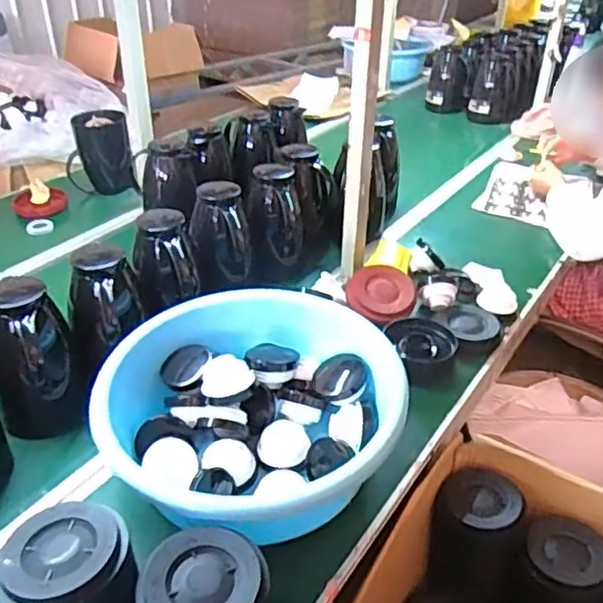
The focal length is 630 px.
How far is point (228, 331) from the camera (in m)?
0.746
